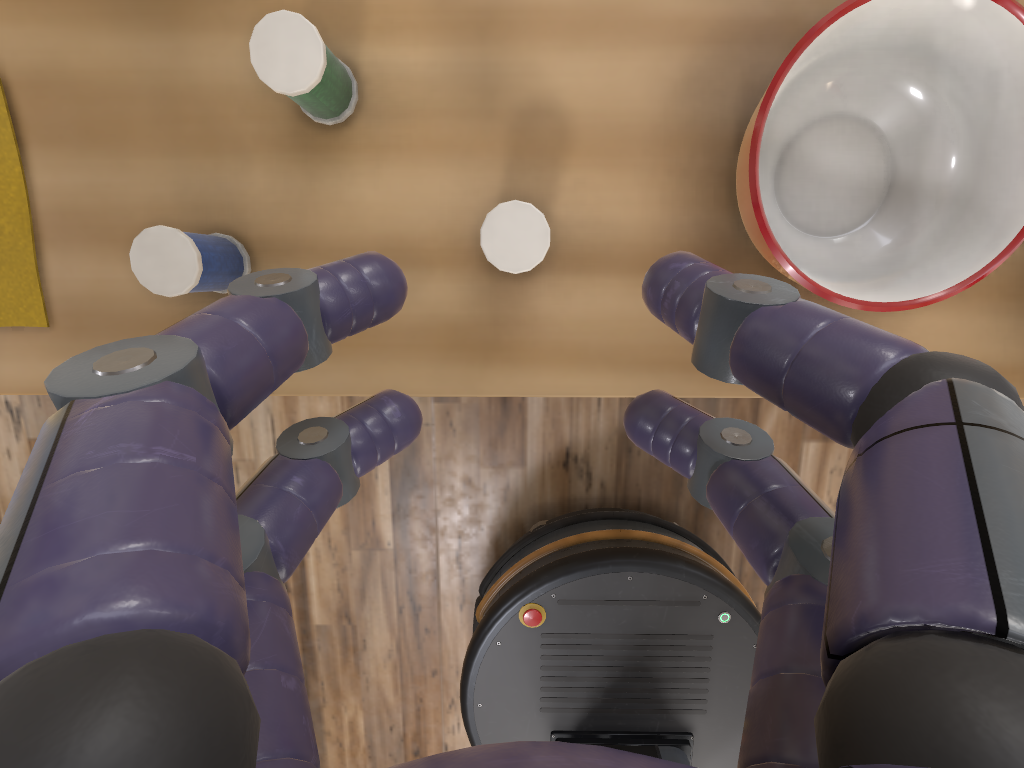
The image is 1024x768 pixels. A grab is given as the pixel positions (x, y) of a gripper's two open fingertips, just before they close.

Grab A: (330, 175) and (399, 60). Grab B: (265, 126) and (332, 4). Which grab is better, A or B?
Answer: B

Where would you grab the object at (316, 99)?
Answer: [[281, 125], [351, 32]]

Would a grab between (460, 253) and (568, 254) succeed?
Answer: Yes

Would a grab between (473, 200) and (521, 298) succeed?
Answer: Yes

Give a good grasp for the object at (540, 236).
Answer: [[462, 251], [567, 233]]

